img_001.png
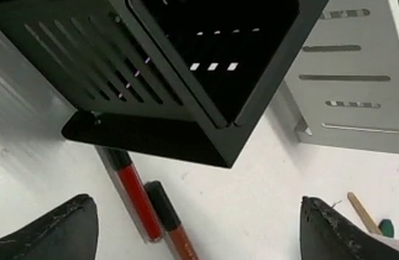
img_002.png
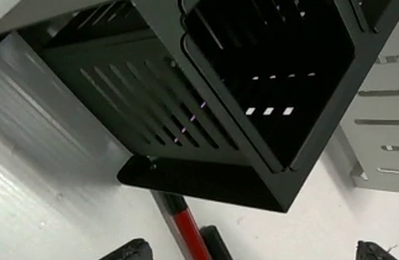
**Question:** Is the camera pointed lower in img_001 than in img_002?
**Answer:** Yes.

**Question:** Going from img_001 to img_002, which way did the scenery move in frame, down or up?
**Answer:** Down.

